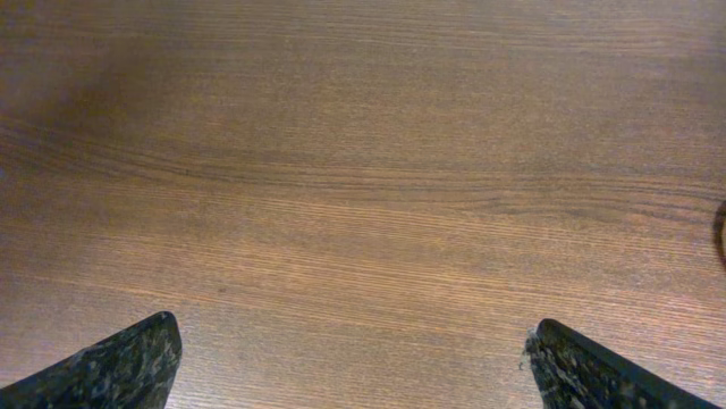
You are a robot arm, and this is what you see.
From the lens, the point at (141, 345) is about 77 mm away.
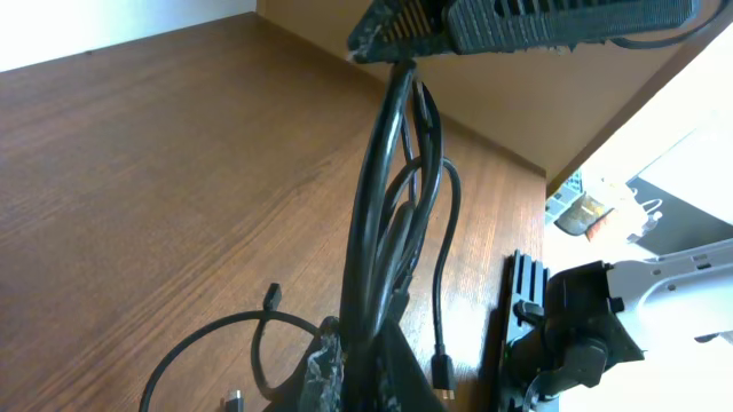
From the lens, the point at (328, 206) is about 534 mm away.
